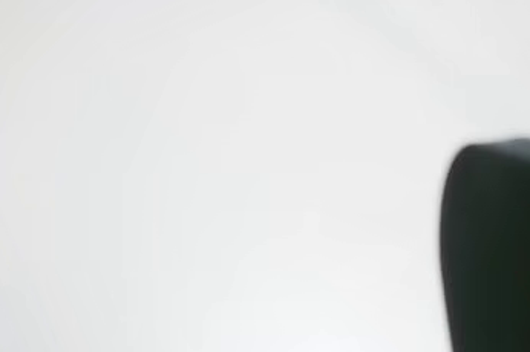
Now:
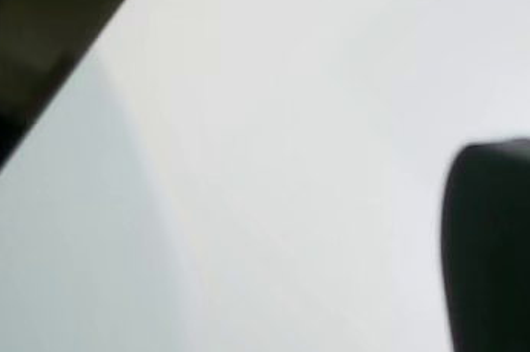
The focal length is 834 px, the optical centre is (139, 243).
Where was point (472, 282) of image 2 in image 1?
on the gripper
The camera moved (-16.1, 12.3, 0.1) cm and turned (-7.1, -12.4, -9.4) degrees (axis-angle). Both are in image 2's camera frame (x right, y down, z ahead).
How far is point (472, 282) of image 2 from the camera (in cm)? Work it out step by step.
In image 1: it moves with the camera, so can't triangulate
Depth ≈ 8.6 cm
